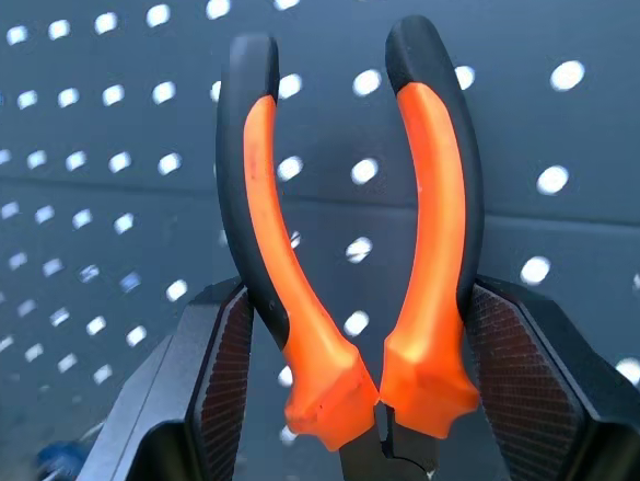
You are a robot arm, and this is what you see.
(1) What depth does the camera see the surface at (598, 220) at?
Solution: Approximately 11.6cm.
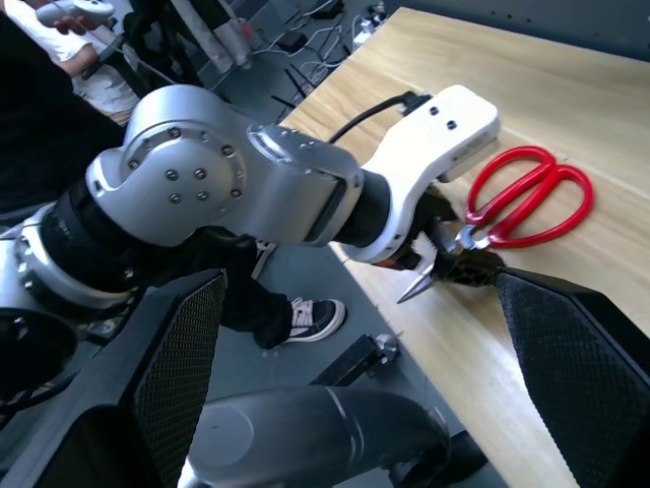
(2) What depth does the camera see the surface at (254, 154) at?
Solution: Approximately 17.9cm.
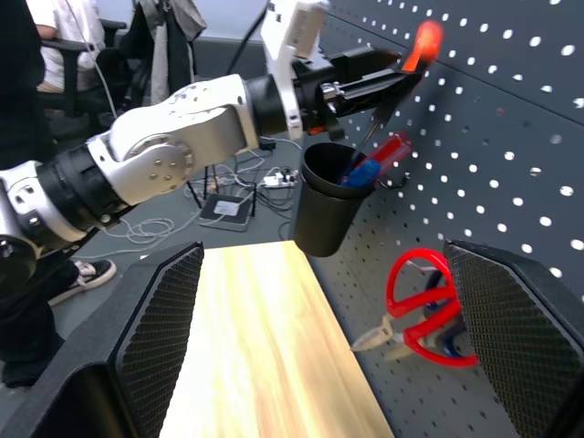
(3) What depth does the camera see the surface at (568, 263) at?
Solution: Approximately 21.0cm.
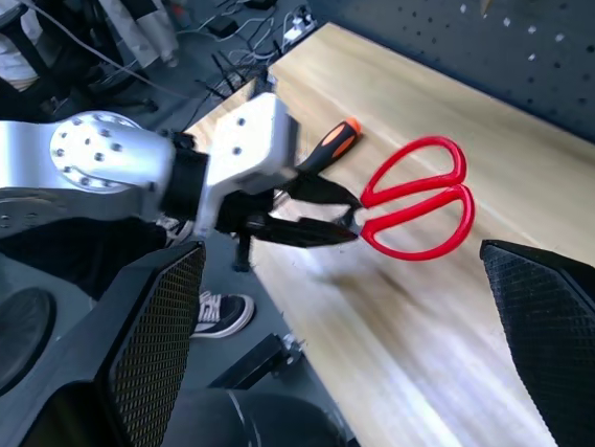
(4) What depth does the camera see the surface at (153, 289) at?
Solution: Approximately 7.5cm.
